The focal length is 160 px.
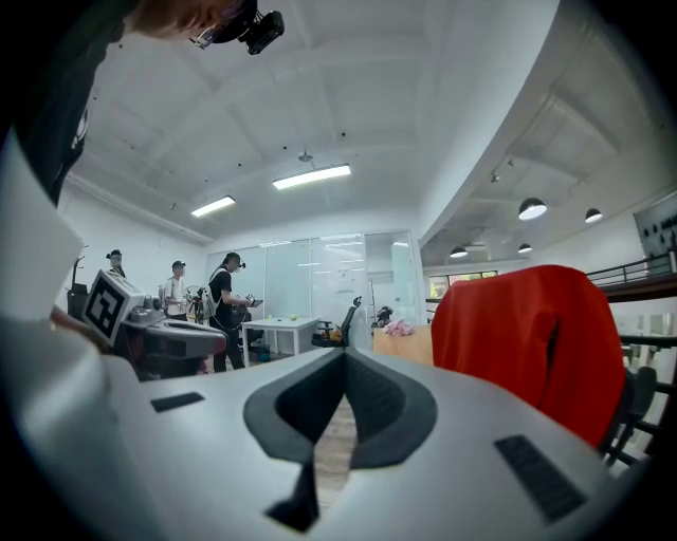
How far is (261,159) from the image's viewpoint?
2653mm

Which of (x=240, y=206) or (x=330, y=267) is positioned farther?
(x=240, y=206)

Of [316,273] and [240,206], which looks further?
[240,206]

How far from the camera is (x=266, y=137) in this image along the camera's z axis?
224.6cm

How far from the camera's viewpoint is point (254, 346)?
116.12 inches

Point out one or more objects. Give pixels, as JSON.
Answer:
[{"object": "red garment", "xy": [529, 335]}]

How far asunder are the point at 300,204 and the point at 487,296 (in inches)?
158.51

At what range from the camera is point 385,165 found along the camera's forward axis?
287.6cm

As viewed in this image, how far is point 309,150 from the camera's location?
8.512ft

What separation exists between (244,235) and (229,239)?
63.4 cm

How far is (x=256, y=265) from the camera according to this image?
354.9cm

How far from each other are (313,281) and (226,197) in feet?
7.837

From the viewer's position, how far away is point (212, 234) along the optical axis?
4.173 m

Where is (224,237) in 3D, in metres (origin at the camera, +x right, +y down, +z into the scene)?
(-3.479, -0.918, 4.004)

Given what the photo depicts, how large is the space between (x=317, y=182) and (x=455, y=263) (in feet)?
16.721

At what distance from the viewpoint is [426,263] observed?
516.6 cm

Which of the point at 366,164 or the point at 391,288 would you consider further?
the point at 391,288

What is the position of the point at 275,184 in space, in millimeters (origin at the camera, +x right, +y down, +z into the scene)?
(-1096, -1359, 2286)
